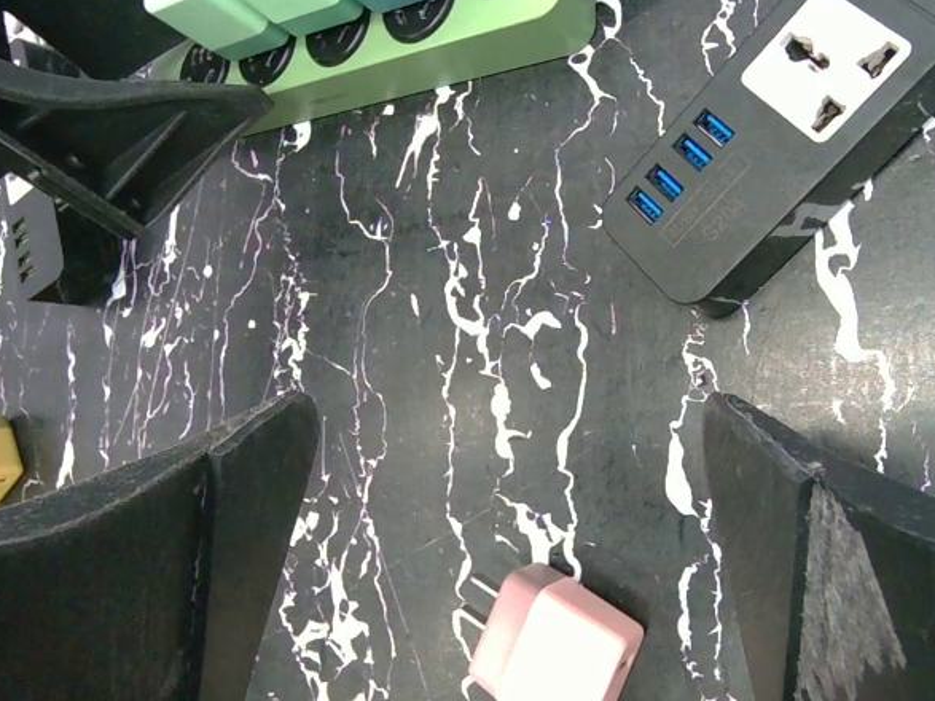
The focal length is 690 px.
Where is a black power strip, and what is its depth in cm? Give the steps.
Pixel: (860, 54)
Opposite edges: (771, 11), (902, 144)
Span in pixels = sqrt((902 - 771)^2 + (144 - 11)^2) = 187 px
Physical span: about 5.5 cm
Depth = focal length * physical span / span in pixels = 690 * 5.5 / 187 = 20.3 cm
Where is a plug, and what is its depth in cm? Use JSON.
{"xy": [190, 0], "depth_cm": 27.8}
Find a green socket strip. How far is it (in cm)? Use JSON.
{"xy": [513, 16], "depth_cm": 25.8}
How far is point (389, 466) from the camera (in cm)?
29.2
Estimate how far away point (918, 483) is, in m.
0.200
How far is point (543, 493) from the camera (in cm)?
25.6
